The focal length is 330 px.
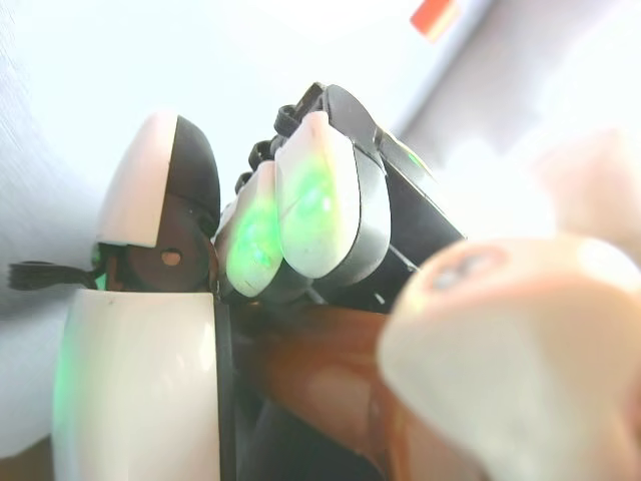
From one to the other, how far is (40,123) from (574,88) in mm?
415

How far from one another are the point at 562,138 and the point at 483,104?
0.303 ft

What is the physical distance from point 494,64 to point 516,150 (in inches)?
3.79

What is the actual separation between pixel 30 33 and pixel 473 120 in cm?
39.6

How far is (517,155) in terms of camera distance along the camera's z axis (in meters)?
0.381

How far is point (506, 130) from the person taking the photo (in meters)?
0.375

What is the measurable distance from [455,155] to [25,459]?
0.726 metres

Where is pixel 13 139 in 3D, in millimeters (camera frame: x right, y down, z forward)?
(-146, -51, 141)

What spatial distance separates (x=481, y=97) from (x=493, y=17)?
0.078 m

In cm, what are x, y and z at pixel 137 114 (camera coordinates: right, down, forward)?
(-11.0, -7.6, 17.5)

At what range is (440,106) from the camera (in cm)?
41.4

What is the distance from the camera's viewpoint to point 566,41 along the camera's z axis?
0.311 meters

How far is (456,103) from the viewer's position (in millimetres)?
398

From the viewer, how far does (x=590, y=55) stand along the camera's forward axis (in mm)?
303

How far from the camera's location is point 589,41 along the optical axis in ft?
0.987

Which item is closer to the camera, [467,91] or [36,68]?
[36,68]

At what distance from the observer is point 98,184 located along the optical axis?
0.193m

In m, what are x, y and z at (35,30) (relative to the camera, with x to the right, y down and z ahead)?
(-0.115, -0.084, 0.118)

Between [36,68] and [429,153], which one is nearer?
[36,68]

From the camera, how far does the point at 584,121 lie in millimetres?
324
